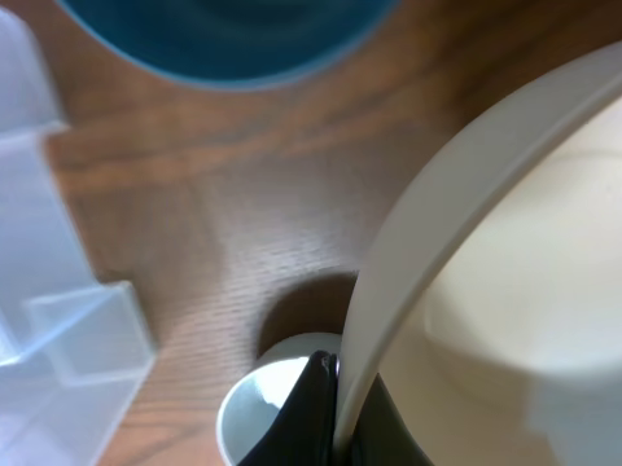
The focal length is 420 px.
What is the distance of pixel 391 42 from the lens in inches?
8.49

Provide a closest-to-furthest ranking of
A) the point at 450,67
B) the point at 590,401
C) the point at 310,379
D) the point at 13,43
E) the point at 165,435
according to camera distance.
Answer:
the point at 310,379 → the point at 590,401 → the point at 450,67 → the point at 13,43 → the point at 165,435

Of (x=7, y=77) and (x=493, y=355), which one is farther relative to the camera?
(x=7, y=77)

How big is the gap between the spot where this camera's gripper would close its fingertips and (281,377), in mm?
200

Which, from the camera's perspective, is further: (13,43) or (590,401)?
(13,43)

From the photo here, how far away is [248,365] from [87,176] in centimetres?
16.1

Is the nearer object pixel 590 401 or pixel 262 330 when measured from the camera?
pixel 590 401

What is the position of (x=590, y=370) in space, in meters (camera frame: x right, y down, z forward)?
(0.096, 0.047, 0.137)

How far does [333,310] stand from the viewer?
0.895 ft

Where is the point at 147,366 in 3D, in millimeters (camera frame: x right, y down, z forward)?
(-116, 95, 305)

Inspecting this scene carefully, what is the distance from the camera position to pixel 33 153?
0.261 meters

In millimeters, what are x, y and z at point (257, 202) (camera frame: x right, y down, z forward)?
(-32, -18, 256)

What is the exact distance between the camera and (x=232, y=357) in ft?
0.973

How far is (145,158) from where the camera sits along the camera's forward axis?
257 millimetres

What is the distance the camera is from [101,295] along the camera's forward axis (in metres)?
0.276

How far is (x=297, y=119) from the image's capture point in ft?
0.775

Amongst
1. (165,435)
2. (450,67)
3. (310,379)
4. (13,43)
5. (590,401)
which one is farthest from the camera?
(165,435)

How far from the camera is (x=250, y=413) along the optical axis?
0.282 m

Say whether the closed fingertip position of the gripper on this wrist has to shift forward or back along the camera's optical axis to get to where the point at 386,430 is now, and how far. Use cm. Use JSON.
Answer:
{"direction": "back", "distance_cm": 3.3}

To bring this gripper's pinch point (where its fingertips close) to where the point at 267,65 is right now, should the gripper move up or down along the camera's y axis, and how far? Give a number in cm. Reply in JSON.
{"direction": "up", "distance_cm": 11.1}

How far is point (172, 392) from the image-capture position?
1.032 feet

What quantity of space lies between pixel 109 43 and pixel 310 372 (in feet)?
0.533

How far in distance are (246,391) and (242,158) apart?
0.147m

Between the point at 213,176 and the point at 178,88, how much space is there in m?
0.052

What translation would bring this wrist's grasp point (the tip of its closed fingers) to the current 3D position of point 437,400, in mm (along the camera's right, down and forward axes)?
(35, 19, 38)

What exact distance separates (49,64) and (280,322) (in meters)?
0.205

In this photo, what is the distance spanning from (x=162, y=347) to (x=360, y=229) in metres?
0.166
